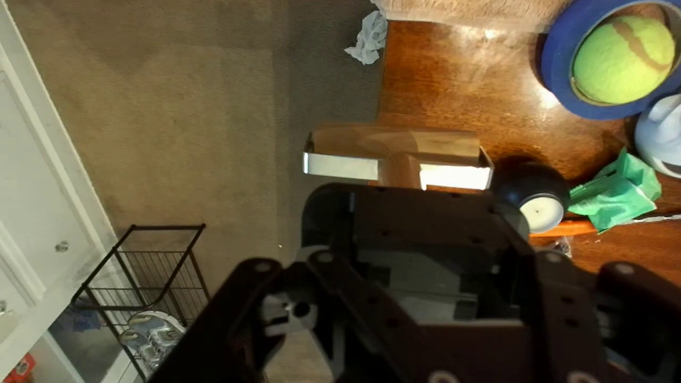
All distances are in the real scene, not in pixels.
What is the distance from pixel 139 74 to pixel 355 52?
656 millimetres

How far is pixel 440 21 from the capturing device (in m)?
0.311

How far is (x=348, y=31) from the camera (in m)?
1.043

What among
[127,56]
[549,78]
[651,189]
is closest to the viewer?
[549,78]

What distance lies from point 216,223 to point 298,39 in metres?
0.758

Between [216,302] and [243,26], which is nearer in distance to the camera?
[216,302]

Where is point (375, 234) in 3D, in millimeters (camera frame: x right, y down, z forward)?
(11, 15, 138)

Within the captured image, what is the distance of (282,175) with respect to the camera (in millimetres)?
1318

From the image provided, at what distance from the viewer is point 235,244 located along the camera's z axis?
1524 millimetres

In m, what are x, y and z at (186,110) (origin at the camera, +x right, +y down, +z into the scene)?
(-0.489, -0.258, 1.217)

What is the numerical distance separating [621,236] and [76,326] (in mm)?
1842

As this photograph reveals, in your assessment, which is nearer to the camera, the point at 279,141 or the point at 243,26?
the point at 243,26

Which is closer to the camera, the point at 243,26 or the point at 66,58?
the point at 243,26

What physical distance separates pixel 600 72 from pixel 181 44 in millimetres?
1093

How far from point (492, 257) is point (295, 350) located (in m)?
1.972

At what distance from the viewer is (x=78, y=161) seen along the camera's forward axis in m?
1.364

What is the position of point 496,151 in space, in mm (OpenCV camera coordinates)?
(149, -41, 381)

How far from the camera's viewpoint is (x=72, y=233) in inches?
53.39

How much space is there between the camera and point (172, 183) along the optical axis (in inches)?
54.44

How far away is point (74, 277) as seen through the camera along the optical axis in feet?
4.517

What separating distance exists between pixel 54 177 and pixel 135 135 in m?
0.299

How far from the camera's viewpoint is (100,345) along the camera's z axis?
5.326 ft

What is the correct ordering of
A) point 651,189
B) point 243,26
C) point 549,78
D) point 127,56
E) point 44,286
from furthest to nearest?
point 44,286, point 127,56, point 243,26, point 651,189, point 549,78
